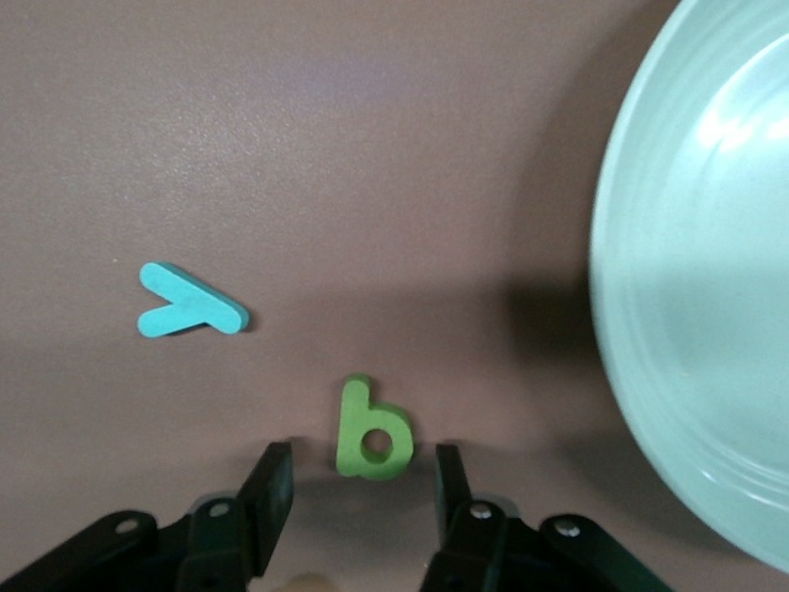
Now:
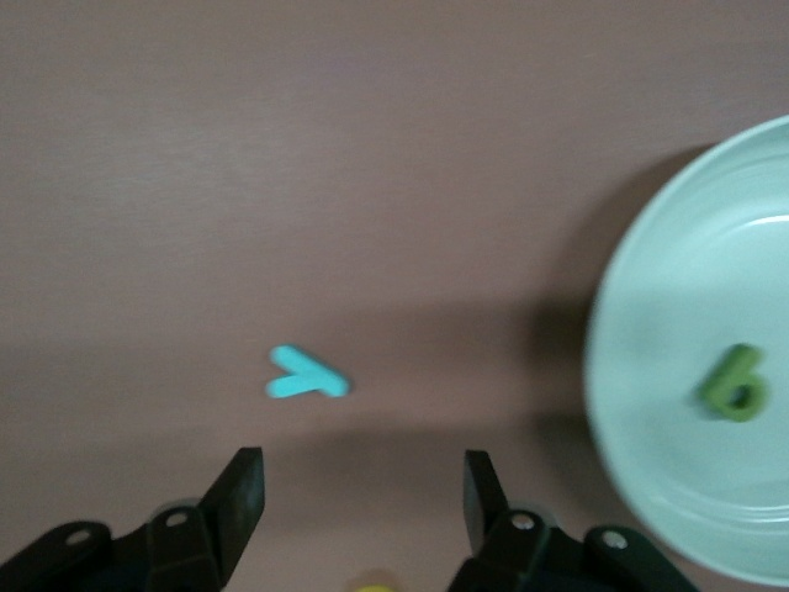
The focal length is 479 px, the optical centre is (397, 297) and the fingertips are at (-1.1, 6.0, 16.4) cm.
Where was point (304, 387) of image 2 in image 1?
[188, 321]
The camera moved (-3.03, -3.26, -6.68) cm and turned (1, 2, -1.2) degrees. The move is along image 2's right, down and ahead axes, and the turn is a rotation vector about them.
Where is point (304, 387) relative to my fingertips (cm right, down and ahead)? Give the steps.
In image 1: (188, 321)
Lens distortion: small
With the camera's turn undone = (188, 321) rotated by (-1, -2, 1.2) degrees = (167, 325)
Disparity in x = 167 - 304 = -137 px
Pixels from centre = 167 - 397 = -230 px
Depth = (focal length * move right - pixels from centre * move ahead) / disparity = (479 * (-3.03) - (-230) * (-6.68)) / (-137) = (-1451.37 - 1536.4) / (-137) = -2987.77 / (-137) = 21.8 cm
Right of the camera = (x - centre x) * depth / focal length = (304 - 397) * 21.8 / 479 = -4.2 cm
Down from the camera = (y - centre y) * depth / focal length = (387 - 297) * 21.8 / 479 = 4.1 cm
Offset = (right, down, depth) - fingertips = (-4.2, 4.1, 21.8) - (-1.1, 6.0, 16.4) = (-3.1, -1.9, 5.4) cm
Is that point where the fingertips would close? no
